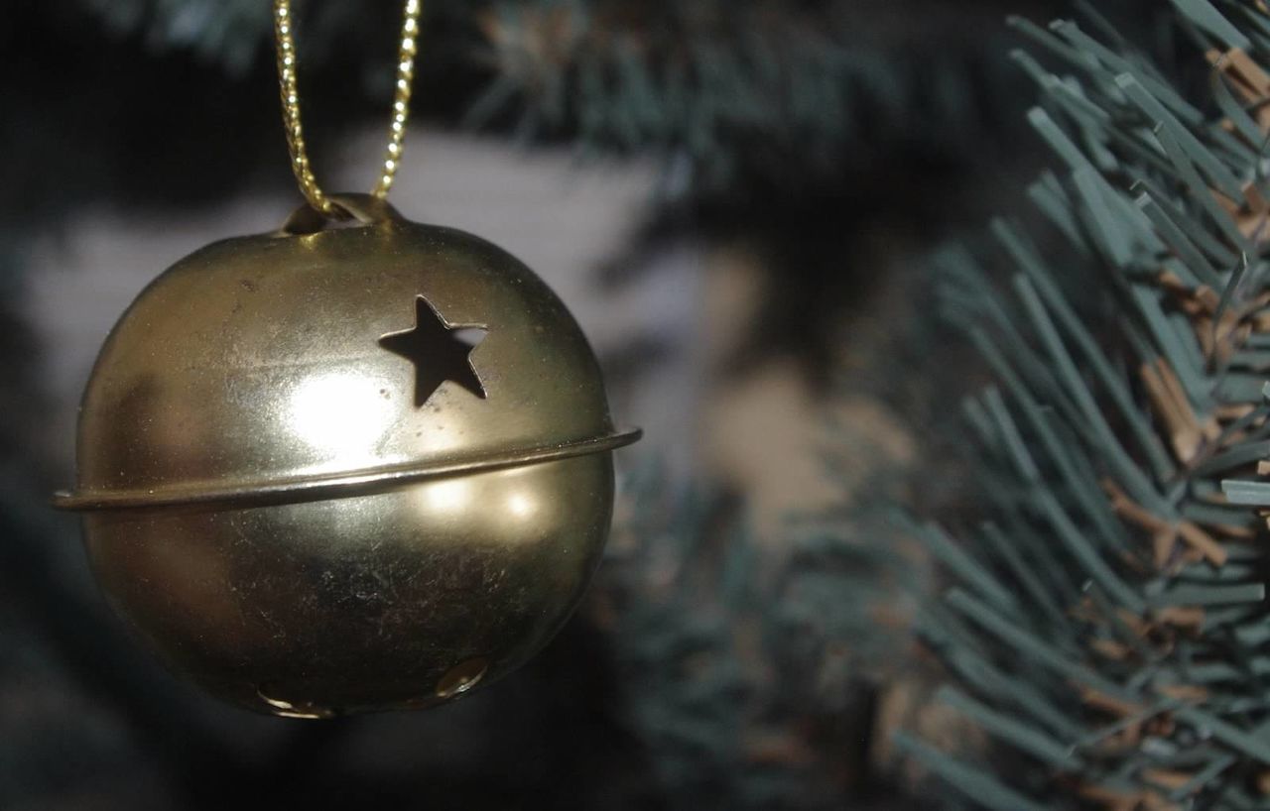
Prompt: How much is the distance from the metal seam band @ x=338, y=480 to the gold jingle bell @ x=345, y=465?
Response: 0.2cm

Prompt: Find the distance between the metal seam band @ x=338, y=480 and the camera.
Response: 13.8cm

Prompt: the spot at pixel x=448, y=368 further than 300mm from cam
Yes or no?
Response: no

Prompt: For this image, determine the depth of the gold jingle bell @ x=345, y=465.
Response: 14.0cm

